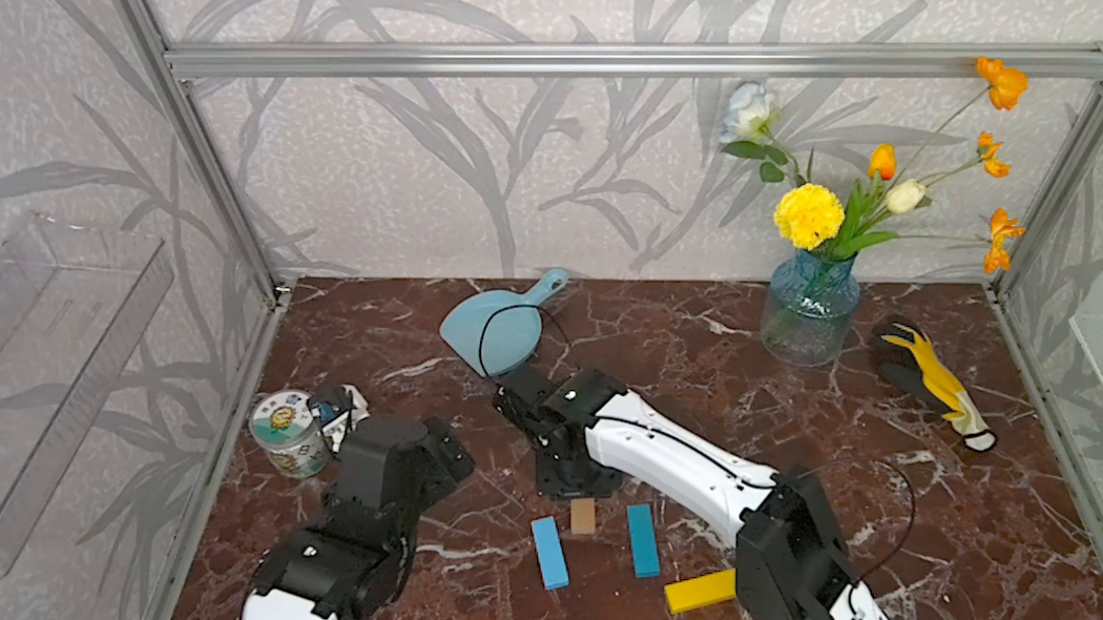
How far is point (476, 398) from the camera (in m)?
1.104
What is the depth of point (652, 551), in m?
0.939
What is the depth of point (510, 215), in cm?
118.3
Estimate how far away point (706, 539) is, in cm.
95.8
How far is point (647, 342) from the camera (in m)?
1.163
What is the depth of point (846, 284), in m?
1.049
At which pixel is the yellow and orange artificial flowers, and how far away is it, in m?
(812, 213), 0.890 m
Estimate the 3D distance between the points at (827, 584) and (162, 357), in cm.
85.5
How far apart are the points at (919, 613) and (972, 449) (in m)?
0.256
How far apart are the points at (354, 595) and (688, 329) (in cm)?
73.4
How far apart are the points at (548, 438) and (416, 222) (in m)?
0.573
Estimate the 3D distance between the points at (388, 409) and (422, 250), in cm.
27.7
